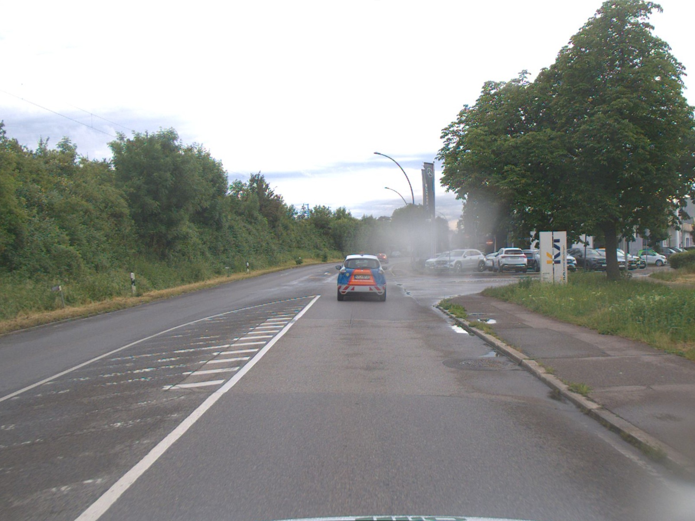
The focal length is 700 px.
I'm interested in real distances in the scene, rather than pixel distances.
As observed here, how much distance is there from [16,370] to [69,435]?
4.89 metres

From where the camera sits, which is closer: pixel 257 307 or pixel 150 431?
pixel 150 431

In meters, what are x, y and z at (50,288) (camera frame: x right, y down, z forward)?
(-10.41, 0.92, 25.05)

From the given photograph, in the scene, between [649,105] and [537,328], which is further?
[649,105]

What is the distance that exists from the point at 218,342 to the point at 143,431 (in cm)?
637

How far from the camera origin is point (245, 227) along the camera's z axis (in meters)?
68.7

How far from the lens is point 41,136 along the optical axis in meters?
38.1

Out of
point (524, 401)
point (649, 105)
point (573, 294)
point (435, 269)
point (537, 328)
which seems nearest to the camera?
point (524, 401)

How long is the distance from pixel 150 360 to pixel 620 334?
25.7 ft

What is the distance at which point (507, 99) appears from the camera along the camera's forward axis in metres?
29.5

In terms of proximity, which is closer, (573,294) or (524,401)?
(524,401)

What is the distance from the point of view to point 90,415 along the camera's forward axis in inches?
271

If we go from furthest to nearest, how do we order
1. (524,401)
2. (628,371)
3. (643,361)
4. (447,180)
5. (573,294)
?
(447,180) → (573,294) → (643,361) → (628,371) → (524,401)

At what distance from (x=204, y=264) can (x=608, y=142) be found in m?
31.5

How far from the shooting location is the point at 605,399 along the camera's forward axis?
7.28m

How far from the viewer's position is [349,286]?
77.0 ft

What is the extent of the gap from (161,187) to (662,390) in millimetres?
36696

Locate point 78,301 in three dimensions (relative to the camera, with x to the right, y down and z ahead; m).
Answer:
(-9.49, 1.37, 25.19)

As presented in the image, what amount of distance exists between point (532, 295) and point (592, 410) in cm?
1270

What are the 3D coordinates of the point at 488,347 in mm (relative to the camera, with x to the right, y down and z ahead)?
(2372, 1407, 11753)

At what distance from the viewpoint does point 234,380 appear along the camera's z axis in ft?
28.5

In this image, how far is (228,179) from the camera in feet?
193

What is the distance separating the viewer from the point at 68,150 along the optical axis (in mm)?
41851
